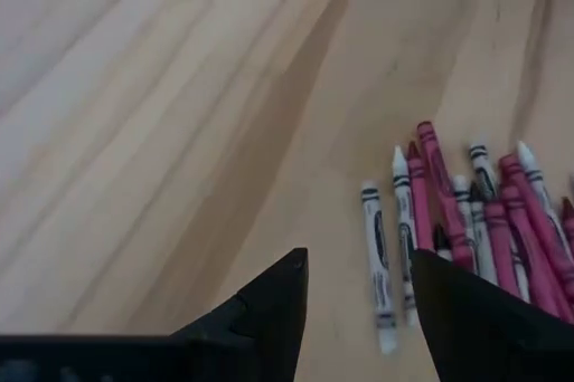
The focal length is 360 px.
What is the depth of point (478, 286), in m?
0.08
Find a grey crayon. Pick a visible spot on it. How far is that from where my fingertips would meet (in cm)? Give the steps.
Where the fingertips would meet: pixel (364, 267), depth ≈ 11.0 cm
Grey crayon: pixel (376, 269), depth ≈ 17.3 cm
Forward = object depth − fingertip depth = 17.3 − 11.0 = 6.3 cm
Right of the fingertips ≈ 1.2 cm
Down from the fingertips ≈ 1.2 cm
Straight-line distance = √(forward² + right² + down²) = √(6.3² + 1.2² + 1.2²) = 6.5 cm
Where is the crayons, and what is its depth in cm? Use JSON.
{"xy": [507, 228], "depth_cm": 17.9}
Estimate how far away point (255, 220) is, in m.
0.18
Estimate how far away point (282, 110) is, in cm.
20.3
